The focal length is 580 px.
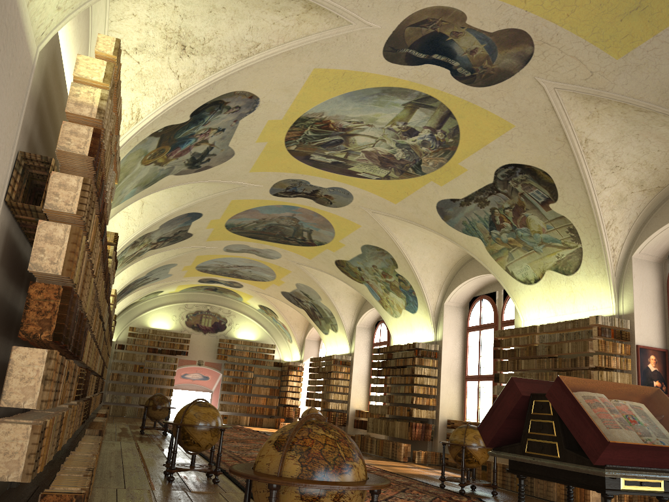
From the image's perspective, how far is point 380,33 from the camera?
30.5 ft

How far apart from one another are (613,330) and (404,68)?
6854 millimetres

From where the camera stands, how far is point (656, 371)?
12218 mm

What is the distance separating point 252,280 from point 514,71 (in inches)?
837

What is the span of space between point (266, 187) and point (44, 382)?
1207 cm

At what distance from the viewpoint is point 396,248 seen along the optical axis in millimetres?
18856

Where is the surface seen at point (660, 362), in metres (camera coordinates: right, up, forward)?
(6.92, -2.12, 12.31)

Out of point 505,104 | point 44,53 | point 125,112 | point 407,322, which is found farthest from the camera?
point 407,322

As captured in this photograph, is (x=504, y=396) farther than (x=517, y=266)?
No

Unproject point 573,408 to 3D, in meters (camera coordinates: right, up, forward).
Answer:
(2.12, -1.29, 5.13)

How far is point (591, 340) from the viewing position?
41.0ft

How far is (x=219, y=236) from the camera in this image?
21.8 metres

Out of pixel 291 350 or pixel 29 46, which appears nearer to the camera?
pixel 29 46

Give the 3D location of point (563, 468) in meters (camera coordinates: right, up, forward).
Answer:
(2.07, -1.86, 5.23)

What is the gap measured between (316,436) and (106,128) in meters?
3.83

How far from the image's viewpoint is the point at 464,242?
53.1 ft

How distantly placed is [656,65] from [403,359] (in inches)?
511

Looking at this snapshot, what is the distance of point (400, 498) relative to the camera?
10385 millimetres

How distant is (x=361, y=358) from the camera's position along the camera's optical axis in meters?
26.8

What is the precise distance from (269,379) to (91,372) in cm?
1872

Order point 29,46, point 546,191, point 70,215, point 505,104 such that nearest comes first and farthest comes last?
point 29,46
point 70,215
point 505,104
point 546,191

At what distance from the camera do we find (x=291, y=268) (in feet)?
83.9

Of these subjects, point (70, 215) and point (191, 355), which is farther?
point (191, 355)
